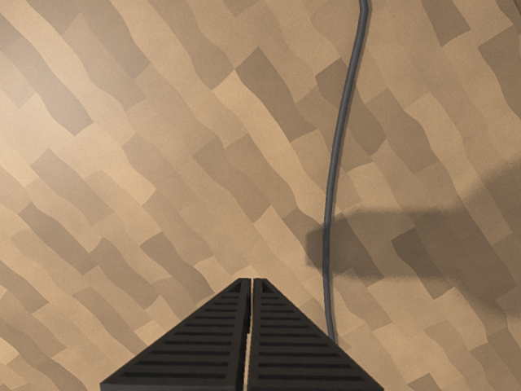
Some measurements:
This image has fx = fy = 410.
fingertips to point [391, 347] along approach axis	4.6 cm
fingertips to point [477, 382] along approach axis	4.8 cm
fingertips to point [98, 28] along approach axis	3.6 cm
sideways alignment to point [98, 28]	Left 6.7 cm
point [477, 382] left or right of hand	Right
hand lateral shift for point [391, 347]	Right 7.7 cm
